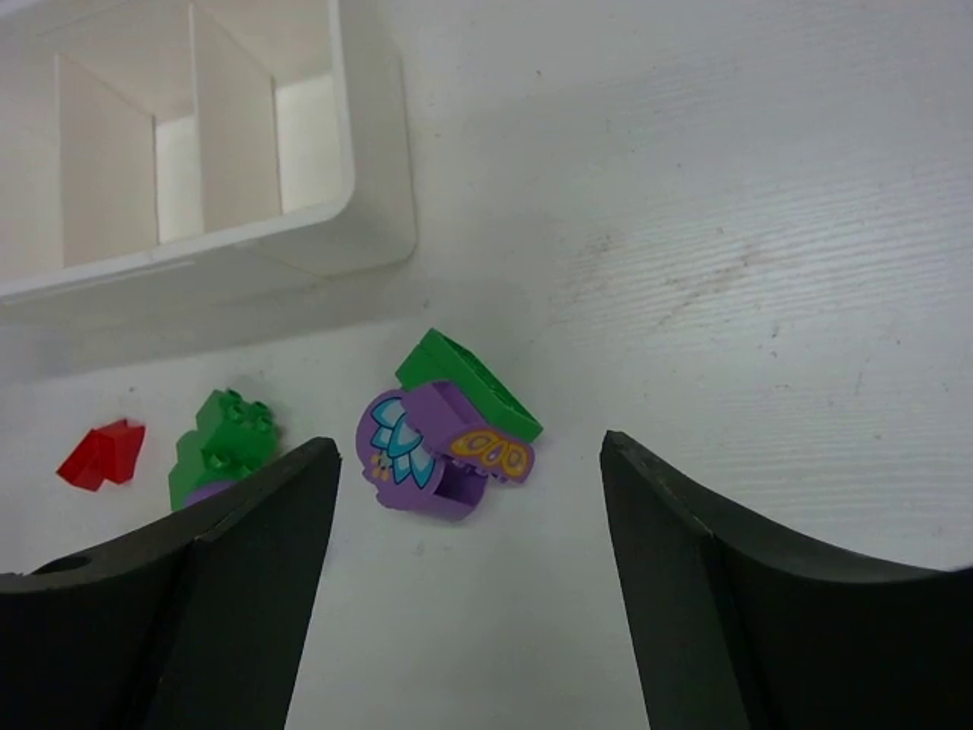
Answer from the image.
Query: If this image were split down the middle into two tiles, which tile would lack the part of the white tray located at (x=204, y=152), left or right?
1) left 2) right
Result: 2) right
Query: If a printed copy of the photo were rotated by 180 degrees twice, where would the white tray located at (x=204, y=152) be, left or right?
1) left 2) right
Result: 1) left
